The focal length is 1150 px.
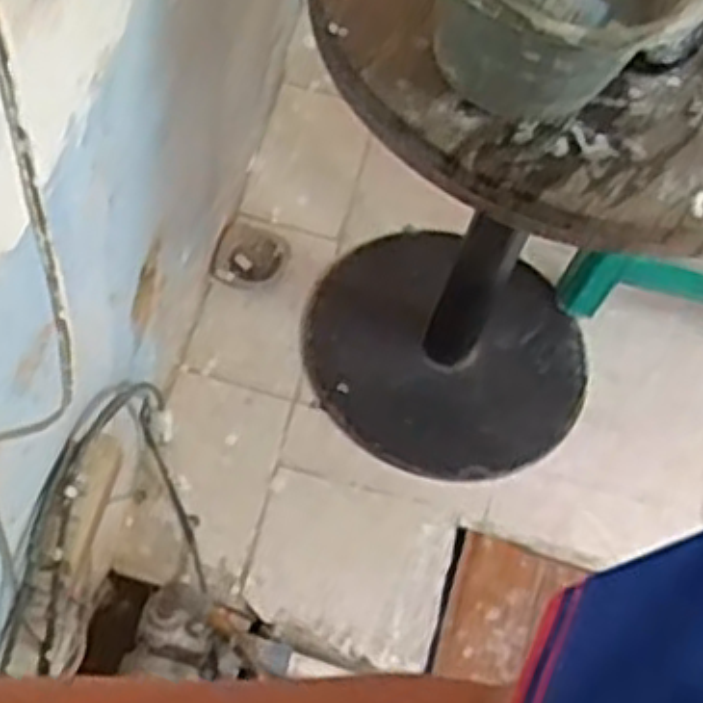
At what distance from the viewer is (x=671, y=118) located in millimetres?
1077

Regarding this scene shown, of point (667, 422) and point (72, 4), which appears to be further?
point (667, 422)

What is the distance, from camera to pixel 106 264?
1.18m

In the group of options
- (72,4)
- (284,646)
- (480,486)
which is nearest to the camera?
(72,4)

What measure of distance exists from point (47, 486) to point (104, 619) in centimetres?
57.7

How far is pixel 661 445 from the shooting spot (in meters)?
1.76

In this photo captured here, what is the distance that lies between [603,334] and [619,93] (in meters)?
0.82

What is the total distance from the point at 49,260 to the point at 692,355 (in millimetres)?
1492

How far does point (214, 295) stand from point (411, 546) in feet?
1.63

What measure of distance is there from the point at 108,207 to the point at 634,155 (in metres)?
0.48

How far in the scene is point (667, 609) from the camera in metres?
0.35

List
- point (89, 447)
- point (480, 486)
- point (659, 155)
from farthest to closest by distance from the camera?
point (480, 486)
point (89, 447)
point (659, 155)

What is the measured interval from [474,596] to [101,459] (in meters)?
0.64

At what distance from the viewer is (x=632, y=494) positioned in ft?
5.63

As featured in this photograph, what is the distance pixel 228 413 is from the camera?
5.568ft

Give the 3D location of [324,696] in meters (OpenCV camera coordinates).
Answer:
(-0.010, 0.122, 0.418)

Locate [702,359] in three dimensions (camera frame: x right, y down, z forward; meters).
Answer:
(0.545, 0.010, 1.865)

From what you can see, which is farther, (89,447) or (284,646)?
(284,646)

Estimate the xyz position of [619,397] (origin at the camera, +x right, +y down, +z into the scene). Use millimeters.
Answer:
(401, 68, 1791)

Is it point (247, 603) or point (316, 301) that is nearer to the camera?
point (247, 603)

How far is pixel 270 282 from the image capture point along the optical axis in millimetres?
1855

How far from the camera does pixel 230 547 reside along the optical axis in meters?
1.60

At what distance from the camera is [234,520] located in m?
1.62
